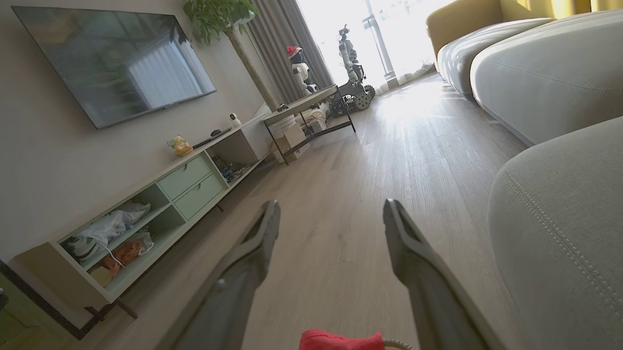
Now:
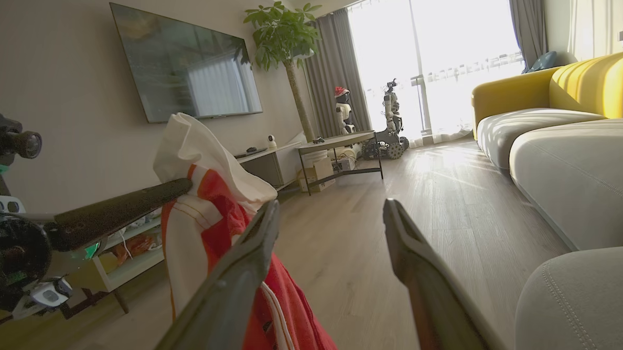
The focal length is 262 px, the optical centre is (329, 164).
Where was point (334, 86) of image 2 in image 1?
[285, 46]
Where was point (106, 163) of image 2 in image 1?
[66, 182]
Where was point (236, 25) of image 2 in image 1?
[162, 1]
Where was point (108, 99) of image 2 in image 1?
[44, 114]
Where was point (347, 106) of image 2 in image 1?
[304, 65]
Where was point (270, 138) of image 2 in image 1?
[232, 116]
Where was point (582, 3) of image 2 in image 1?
out of view
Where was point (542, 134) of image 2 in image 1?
[496, 48]
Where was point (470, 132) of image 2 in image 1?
[432, 66]
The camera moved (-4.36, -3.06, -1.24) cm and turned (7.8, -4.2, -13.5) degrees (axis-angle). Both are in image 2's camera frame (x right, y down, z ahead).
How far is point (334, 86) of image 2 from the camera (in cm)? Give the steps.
In image 1: (285, 46)
Lens distortion: small
With the camera's turn undone = (285, 46) rotated by (-7.8, 4.2, 13.5) degrees = (329, 83)
Parallax in x = 329 − 334 = -5 px, too small to triangulate
Depth ≈ 378.4 cm
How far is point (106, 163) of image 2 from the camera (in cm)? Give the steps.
In image 1: (66, 182)
Lens distortion: too large to triangulate
Depth ≈ 141.5 cm
